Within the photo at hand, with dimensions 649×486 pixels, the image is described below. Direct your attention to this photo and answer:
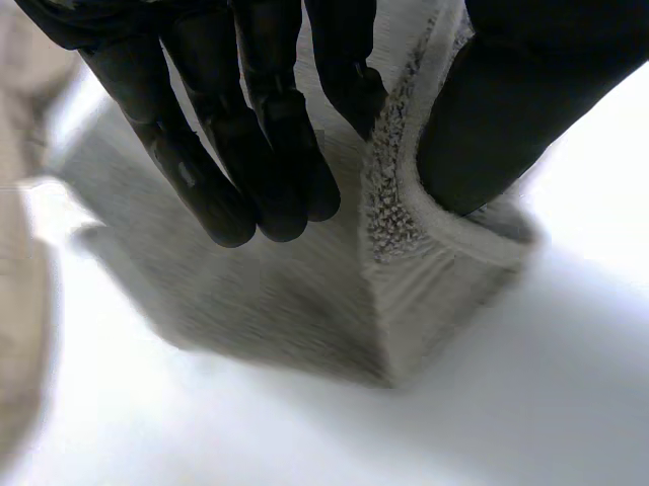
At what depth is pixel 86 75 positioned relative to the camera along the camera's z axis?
37.0 cm

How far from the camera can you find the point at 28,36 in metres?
0.397

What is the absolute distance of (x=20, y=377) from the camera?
0.888 ft

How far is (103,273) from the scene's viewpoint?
0.268 m

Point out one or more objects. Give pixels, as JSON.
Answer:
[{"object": "grey towel", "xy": [425, 293]}, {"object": "white table", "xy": [528, 404]}]

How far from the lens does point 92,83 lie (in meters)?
0.364

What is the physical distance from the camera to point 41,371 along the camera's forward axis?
269 millimetres
